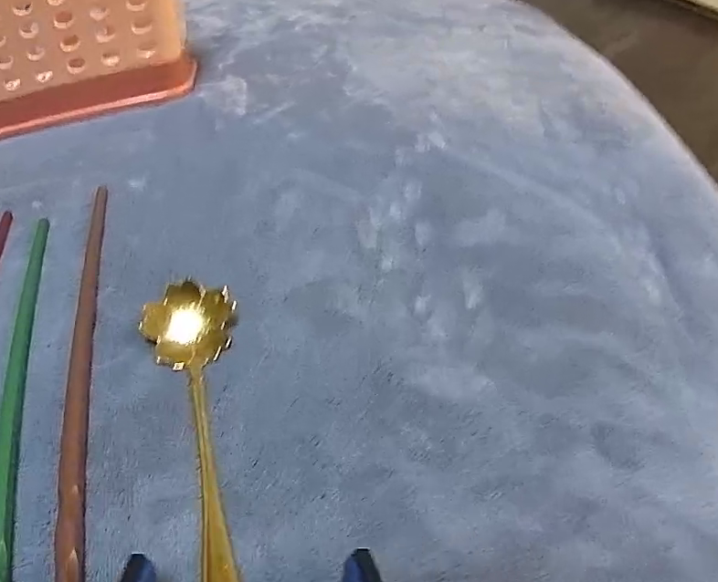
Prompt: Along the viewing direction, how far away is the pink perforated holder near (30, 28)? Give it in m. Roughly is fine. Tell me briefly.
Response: Somewhere near 0.24 metres.

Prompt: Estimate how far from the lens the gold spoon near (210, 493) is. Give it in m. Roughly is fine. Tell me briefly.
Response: 0.13 metres from the camera.

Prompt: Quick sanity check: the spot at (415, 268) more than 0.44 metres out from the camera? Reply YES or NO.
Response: NO

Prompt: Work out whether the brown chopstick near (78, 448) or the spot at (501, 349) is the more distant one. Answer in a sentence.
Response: The spot at (501, 349) is the more distant one.

